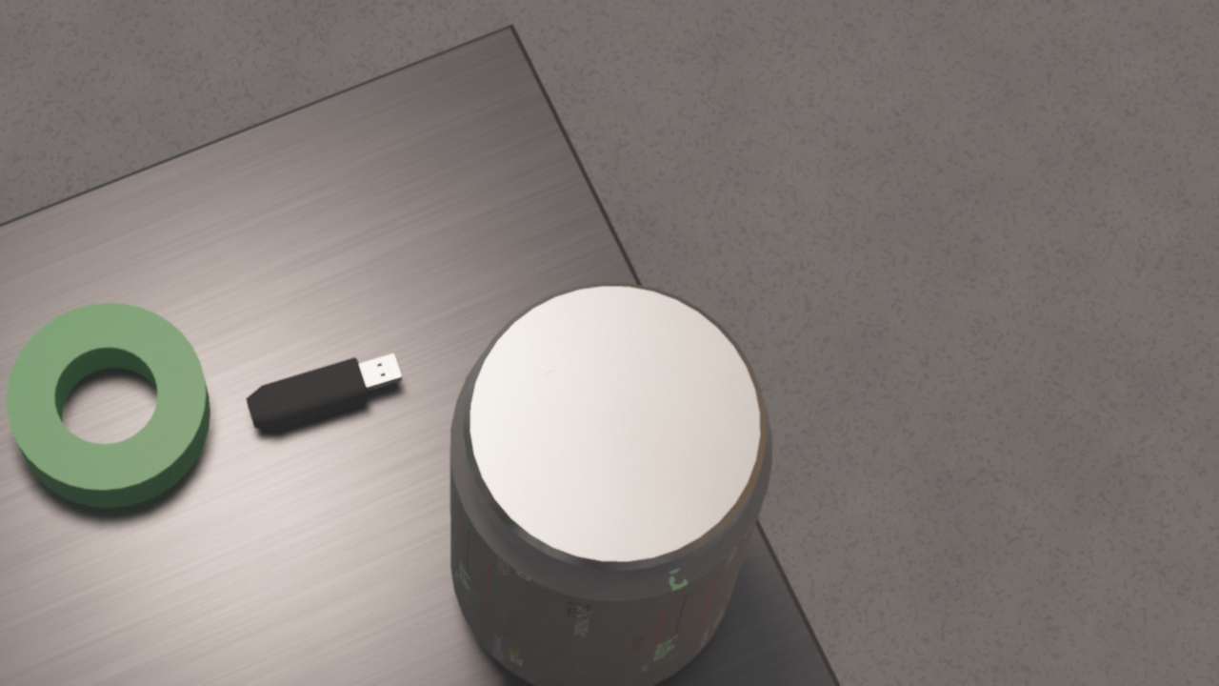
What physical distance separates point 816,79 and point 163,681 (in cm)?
101.4

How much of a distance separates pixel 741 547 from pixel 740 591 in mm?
110

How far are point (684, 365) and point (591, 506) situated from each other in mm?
48

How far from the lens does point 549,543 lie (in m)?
0.76

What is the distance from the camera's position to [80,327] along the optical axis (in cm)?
89.9

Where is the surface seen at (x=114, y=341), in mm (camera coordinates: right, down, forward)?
(-156, 0, 898)

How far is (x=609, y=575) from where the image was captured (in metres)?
0.76

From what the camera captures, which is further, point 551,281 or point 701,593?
point 551,281

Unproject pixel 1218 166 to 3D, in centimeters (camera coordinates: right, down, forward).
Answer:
(38.7, -11.2, 181.3)

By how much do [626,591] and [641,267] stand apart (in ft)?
3.29

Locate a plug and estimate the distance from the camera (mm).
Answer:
(319, 392), 903 mm

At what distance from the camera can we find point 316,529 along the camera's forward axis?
900 mm

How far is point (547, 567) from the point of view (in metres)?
0.77

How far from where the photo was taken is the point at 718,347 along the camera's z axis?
780mm

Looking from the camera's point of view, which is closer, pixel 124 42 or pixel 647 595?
pixel 647 595

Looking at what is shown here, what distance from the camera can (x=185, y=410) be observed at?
892mm

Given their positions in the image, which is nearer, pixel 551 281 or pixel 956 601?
pixel 551 281

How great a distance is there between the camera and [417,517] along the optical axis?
90.3 cm
